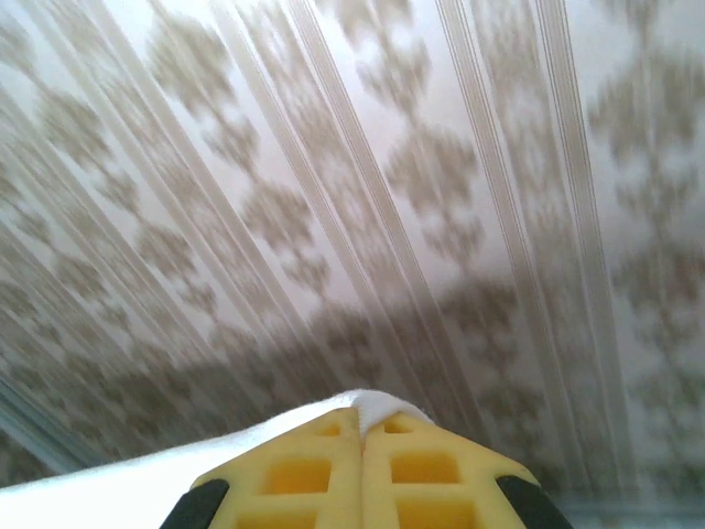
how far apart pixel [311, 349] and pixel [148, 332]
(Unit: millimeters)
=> 214 mm
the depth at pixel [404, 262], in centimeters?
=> 37.5 cm
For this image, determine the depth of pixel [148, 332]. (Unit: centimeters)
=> 52.7 cm
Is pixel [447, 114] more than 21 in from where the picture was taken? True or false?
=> False
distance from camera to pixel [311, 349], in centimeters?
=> 47.2 cm
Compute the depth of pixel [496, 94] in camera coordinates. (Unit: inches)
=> 11.0 in
